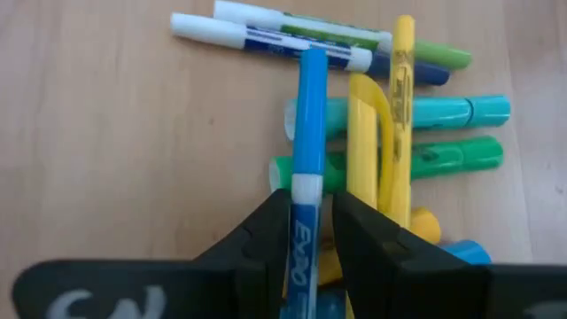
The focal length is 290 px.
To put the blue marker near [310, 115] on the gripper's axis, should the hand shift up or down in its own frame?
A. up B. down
A.
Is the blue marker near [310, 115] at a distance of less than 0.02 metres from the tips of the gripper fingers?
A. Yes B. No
B.
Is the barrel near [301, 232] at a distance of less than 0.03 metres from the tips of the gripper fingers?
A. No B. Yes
B.
